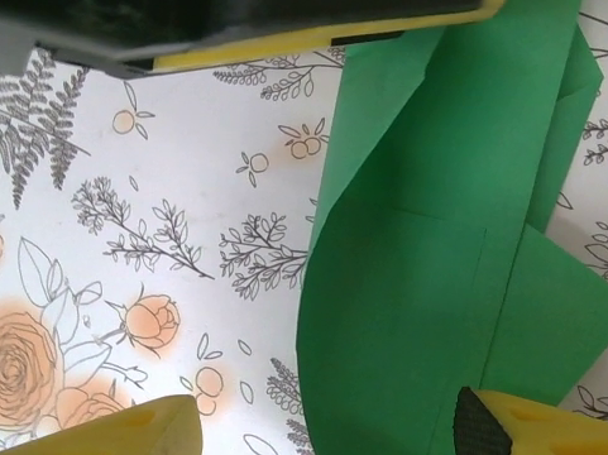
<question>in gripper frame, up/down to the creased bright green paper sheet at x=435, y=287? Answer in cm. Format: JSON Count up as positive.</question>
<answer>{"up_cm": 0.7}</answer>
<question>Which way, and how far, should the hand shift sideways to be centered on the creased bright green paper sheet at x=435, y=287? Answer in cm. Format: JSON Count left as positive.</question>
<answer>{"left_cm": -2.6}</answer>
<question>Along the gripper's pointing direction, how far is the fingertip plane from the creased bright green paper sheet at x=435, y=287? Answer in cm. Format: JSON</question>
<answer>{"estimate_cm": 3.4}</answer>
